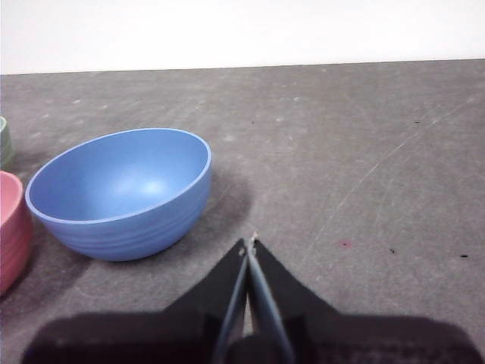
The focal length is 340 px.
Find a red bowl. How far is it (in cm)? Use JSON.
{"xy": [16, 230], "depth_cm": 24.8}
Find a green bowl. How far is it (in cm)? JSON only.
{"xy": [7, 152], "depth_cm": 38.9}
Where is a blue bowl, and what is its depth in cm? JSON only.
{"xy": [120, 196], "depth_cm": 35.1}
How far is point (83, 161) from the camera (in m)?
0.331
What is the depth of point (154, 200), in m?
0.351
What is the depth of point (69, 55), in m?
0.836
